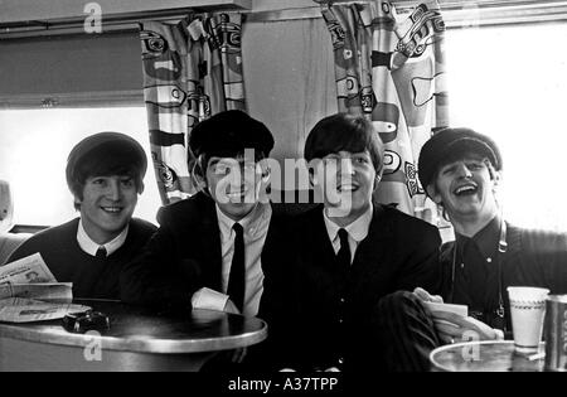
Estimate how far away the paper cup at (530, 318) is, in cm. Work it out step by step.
Edges: (528, 286), (528, 350)
True size ≈ 11.8 cm
Size in the image = 350 - 286 = 64 px
Focal length ≈ 680 px
Depth = focal length * true size / size in the image = 680 * 11.8 / 64 = 125.4 cm
